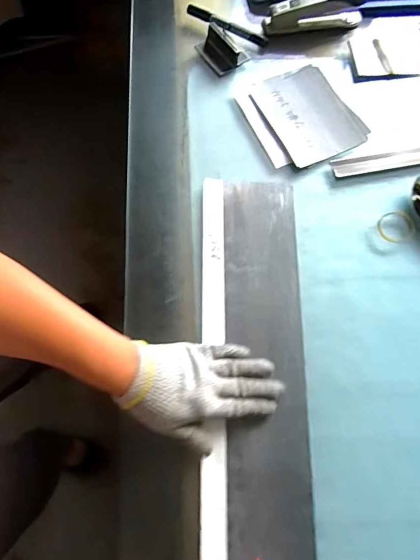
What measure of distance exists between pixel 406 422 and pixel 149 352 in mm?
312

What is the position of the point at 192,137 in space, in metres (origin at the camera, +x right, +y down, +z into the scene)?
(-0.029, -0.206, 0.566)

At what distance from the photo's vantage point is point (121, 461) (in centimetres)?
55.2

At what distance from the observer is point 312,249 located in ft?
1.752

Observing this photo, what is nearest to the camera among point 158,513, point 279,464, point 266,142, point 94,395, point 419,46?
point 279,464

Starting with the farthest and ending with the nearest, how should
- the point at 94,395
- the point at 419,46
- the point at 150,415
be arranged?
the point at 94,395, the point at 419,46, the point at 150,415

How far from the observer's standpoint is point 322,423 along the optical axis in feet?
1.575

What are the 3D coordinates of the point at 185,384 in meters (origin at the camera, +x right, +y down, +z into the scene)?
(-0.028, 0.109, 0.414)

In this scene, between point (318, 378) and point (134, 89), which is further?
point (134, 89)

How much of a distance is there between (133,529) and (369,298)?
1.370 ft

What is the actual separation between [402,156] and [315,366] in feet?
1.046

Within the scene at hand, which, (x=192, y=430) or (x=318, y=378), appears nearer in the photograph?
(x=192, y=430)

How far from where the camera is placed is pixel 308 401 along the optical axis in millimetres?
481

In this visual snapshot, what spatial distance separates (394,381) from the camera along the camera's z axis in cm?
51.0

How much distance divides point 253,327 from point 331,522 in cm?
21.8

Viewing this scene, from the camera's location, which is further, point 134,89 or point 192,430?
point 134,89

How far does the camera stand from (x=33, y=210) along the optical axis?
1400 millimetres

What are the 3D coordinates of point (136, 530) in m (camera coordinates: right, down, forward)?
(-0.095, 0.313, 0.492)

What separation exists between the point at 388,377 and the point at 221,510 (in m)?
0.252

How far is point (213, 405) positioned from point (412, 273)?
1.039ft

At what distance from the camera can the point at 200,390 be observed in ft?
1.375

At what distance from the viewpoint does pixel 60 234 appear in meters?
1.425

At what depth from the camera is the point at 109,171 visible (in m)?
1.370
